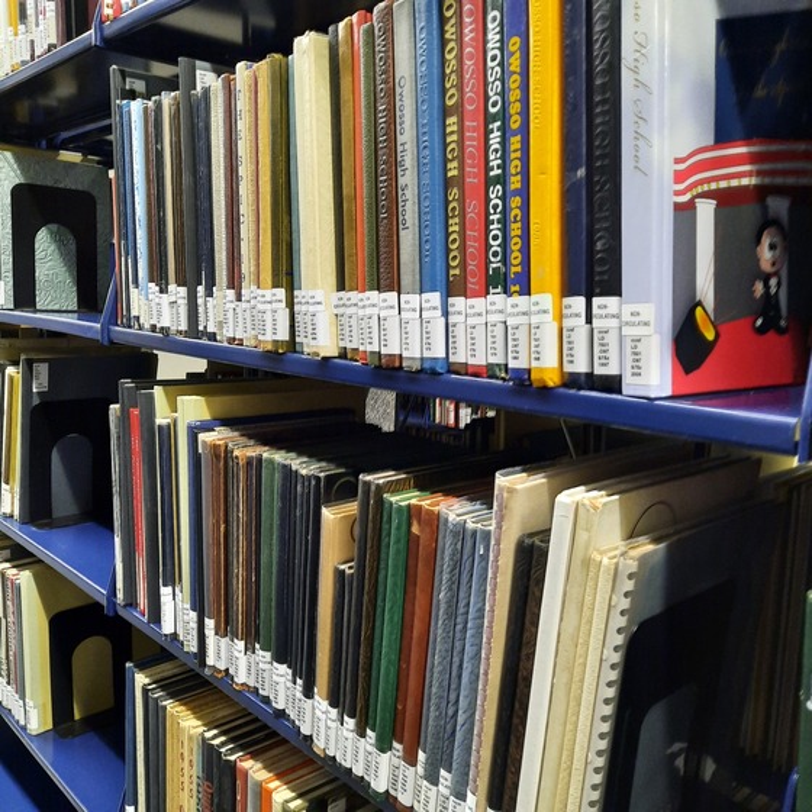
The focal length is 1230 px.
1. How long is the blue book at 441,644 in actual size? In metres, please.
0.245 metres
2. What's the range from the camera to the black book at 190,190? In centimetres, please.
122.8 centimetres
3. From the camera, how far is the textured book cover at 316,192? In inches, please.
41.5 inches
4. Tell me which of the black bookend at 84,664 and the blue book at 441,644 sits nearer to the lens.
The blue book
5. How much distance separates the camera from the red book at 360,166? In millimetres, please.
1019 millimetres
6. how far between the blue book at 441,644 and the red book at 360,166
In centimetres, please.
39.7 centimetres
